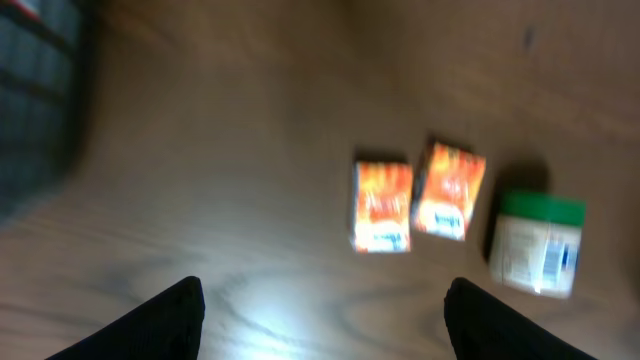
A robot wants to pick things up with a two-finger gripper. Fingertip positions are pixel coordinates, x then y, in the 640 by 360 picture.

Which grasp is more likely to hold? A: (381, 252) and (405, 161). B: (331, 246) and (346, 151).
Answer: A

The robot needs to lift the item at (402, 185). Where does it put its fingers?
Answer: [[373, 157], [376, 251]]

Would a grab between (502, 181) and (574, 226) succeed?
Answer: Yes

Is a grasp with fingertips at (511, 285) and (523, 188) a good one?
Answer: Yes

